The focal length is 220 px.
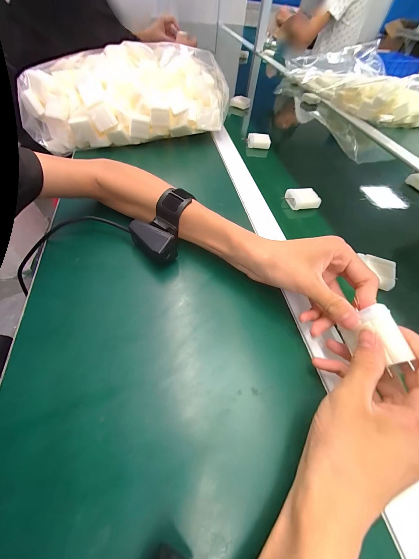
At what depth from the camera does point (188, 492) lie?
17.2 cm

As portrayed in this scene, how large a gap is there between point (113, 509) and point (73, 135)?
1.830 feet

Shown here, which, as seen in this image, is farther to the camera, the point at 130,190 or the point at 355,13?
the point at 355,13

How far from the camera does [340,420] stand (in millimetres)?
152

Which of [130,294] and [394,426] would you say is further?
[130,294]

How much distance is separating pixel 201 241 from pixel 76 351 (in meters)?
0.180

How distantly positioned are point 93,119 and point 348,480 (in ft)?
1.918

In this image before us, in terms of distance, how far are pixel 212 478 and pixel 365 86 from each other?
987 millimetres

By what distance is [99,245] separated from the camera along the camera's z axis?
0.315m

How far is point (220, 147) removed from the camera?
1.711ft

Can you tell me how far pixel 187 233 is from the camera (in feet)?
0.928

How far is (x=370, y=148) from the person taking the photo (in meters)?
0.788

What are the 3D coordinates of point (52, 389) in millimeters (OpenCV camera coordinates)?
(-143, 101, 204)

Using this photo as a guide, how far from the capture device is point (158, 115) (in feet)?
1.409

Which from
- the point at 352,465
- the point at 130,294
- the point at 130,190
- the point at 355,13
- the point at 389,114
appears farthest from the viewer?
the point at 355,13

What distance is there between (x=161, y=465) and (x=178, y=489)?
2.1 cm

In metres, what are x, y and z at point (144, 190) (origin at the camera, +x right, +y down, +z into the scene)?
(-0.084, -0.115, 0.289)

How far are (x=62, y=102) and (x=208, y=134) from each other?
0.280 meters

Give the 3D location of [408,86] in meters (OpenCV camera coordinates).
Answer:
(0.543, -0.526, 0.612)

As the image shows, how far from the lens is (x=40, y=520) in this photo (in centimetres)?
15.7

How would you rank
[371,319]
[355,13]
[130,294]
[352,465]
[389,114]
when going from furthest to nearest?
1. [355,13]
2. [389,114]
3. [130,294]
4. [371,319]
5. [352,465]

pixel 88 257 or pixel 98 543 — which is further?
pixel 88 257

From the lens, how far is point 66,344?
22.8 centimetres
